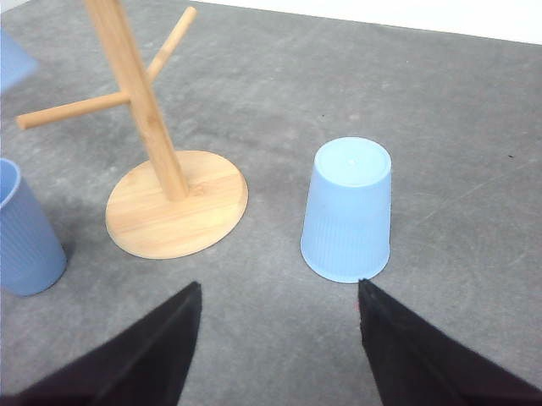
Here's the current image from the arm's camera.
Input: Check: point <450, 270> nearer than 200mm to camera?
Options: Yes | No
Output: No
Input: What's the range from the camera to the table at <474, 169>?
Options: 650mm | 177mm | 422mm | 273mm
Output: 422mm
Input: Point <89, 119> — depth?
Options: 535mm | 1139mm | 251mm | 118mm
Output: 535mm
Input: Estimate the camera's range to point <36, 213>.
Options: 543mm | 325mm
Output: 325mm
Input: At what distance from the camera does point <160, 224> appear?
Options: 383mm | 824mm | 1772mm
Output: 383mm
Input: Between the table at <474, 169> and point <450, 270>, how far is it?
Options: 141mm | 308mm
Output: 141mm
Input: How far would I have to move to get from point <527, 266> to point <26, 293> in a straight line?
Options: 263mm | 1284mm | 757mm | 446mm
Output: 446mm
